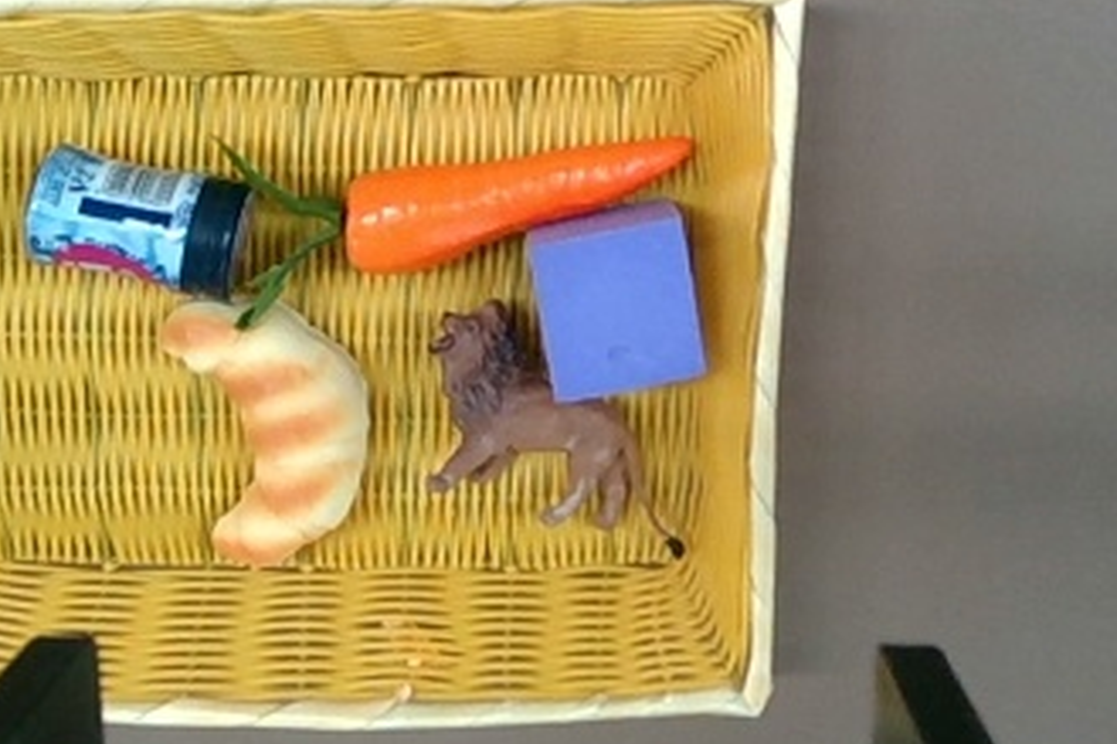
Suppose a fan blew on the orange-striped croissant-shaped toy located at (297, 385) from the side that faces away from the centre of the picture. Which way would it get pushed, left or right? Format: JSON

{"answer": "right"}

If the arm must approach the orange-striped croissant-shaped toy located at (297, 385) from the side without crossing over the purple cube located at (616, 273) in the image, should it come from the left or right? Format: JSON

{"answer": "left"}

Turning the photo upside down by spinning it 180 degrees, on which side would the yellow basket located at (11, 477) appear, right or left? Format: JSON

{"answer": "right"}

If the orange toy carrot located at (402, 222) were pulled directly toward the purple cube located at (616, 273), would it move to the left or right in the image? Format: JSON

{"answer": "right"}

